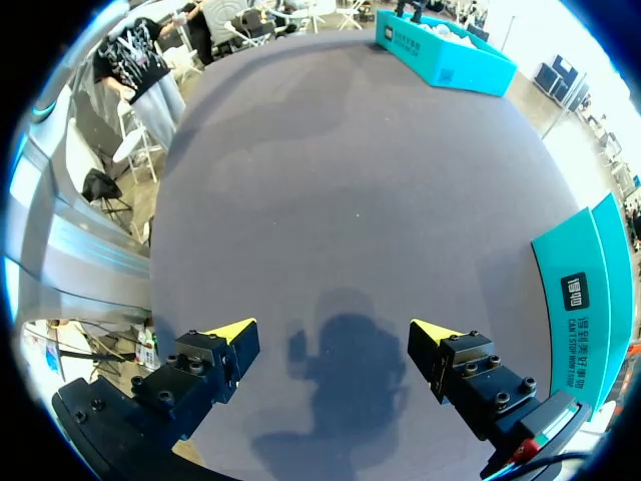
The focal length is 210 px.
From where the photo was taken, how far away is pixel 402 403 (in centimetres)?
19.6

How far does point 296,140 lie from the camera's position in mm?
314

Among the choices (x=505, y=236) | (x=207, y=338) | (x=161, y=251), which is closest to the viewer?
(x=207, y=338)

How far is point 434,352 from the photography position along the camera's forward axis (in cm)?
7.8

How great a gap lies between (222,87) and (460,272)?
0.711 meters

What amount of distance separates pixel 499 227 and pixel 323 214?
0.270 metres

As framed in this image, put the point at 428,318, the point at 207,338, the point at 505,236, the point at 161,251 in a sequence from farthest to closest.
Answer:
the point at 161,251
the point at 505,236
the point at 428,318
the point at 207,338

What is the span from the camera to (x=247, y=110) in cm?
35.6

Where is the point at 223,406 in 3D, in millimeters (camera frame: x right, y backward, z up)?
(-154, -198, -222)

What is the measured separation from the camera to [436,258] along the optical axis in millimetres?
247

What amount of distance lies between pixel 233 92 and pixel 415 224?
53.8 centimetres

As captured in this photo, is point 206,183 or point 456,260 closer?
point 456,260

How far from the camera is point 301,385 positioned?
210mm

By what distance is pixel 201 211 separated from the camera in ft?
0.941

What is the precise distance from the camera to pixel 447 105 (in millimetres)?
336

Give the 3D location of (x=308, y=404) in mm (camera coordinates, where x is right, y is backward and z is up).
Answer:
(-31, -202, -191)

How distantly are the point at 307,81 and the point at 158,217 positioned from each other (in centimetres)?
43.3

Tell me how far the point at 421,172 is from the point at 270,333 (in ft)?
0.993

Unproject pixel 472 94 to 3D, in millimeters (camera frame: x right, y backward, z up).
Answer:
(363, -357, 400)

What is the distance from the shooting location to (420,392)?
198mm

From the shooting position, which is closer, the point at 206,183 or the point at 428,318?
the point at 428,318

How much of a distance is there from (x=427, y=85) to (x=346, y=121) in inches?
10.50

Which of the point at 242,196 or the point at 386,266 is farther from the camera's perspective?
the point at 242,196
